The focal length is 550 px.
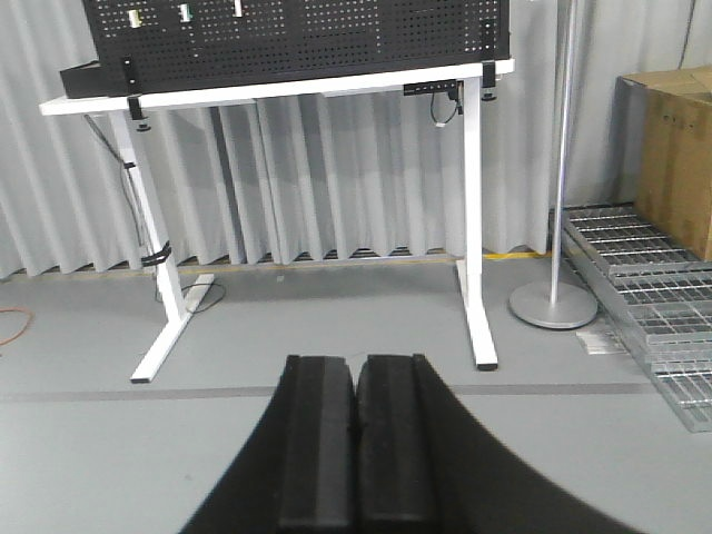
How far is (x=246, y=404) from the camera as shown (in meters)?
1.561

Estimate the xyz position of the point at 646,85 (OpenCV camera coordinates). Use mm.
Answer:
(974, -557, 1859)

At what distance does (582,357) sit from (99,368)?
4.888ft

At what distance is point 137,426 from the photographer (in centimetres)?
152.6

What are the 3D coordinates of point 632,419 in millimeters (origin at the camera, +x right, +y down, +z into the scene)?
(678, 413, 1363)

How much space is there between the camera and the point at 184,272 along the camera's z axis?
2.369 meters

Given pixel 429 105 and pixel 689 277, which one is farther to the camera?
pixel 429 105

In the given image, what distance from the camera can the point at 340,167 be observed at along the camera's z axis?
214.8cm

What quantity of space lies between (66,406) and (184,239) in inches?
35.56

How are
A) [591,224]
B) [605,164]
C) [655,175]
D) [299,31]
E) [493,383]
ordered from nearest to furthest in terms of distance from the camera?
[299,31], [493,383], [655,175], [591,224], [605,164]

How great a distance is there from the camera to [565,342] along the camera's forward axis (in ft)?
5.495

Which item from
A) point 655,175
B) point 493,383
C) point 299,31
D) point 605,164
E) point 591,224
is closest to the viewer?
point 299,31

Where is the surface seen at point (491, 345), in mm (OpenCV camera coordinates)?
(408, 283, 1662)

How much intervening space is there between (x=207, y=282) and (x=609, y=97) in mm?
1712

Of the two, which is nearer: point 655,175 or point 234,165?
point 655,175

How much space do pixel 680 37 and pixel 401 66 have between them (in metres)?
1.304

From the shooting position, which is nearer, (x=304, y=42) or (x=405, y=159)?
(x=304, y=42)

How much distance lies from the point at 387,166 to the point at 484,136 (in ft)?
1.245

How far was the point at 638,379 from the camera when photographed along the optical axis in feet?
4.891

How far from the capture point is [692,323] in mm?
1523

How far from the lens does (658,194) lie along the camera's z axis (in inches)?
71.83

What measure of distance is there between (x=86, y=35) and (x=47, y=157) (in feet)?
1.747

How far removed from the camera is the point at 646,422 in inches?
53.34
